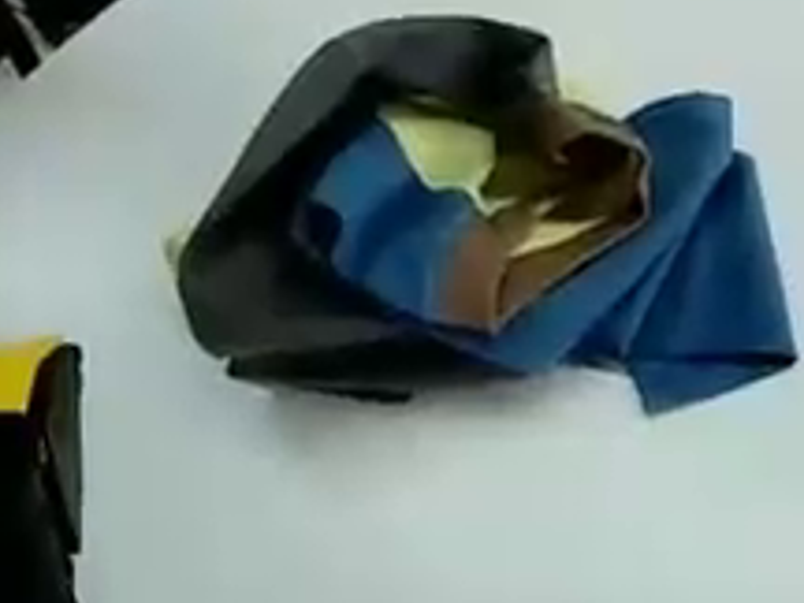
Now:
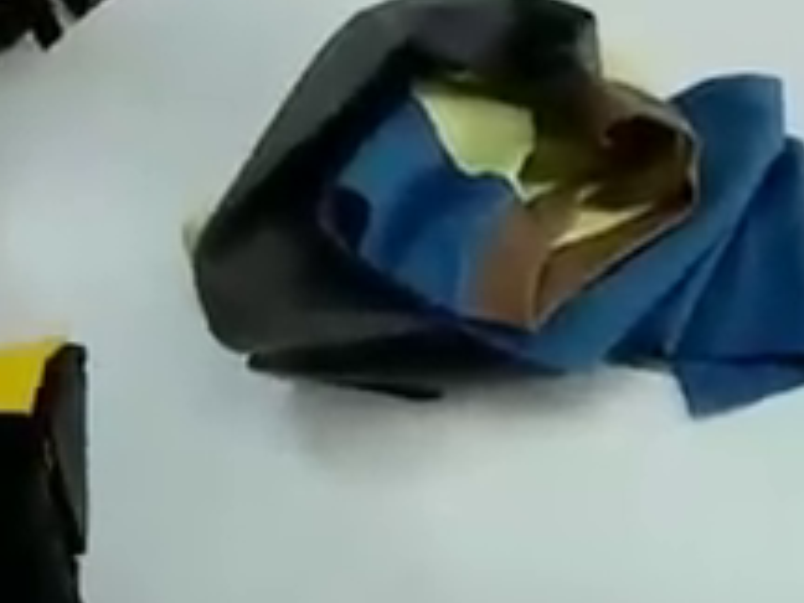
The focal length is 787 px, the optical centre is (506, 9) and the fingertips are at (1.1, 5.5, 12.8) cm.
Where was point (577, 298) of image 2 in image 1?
[536, 303]
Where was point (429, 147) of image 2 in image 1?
[397, 164]
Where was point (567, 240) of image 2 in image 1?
[525, 250]
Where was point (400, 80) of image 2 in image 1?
[367, 103]
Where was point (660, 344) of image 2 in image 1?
[616, 345]
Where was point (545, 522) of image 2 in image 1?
[510, 515]
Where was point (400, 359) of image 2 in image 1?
[372, 363]
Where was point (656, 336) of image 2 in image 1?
[612, 339]
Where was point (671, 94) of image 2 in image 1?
[625, 114]
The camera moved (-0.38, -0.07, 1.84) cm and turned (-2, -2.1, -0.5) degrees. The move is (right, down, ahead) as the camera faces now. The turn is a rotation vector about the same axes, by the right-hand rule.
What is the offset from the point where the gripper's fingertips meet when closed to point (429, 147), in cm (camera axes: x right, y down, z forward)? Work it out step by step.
In image 1: (397, 164)
Lens distortion: too large to triangulate
Estimated depth ≈ 25.6 cm
Right of the camera = (x - centre x) · depth / focal length = (429 - 506) · 25.6 / 787 = -2.5 cm
Down from the camera = (y - centre y) · depth / focal length = (147 - 9) · 25.6 / 787 = 4.5 cm
From the fingertips = (right, down, depth) - fingertips = (-2.5, 4.5, 25.6) - (1.1, 5.5, 12.8) = (-3.6, -1.0, 12.8) cm
Between the fingers? no
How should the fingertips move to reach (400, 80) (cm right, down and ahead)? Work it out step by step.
In image 1: (367, 103)
Lens distortion: small
With the camera's turn undone = (367, 103) rotated by (2, 2.1, 0.5) degrees = (396, 74)
Disparity in y = 74 - 80 = -6 px, too small to triangulate
Estimated depth ≈ 26.0 cm
Right of the camera = (x - centre x) · depth / focal length = (400 - 506) · 26.0 / 787 = -3.5 cm
Down from the camera = (y - centre y) · depth / focal length = (80 - 9) · 26.0 / 787 = 2.3 cm
From the fingertips = (right, down, depth) - fingertips = (-3.5, 2.3, 26.0) - (1.1, 5.5, 12.8) = (-4.6, -3.2, 13.2) cm
Between the fingers? no
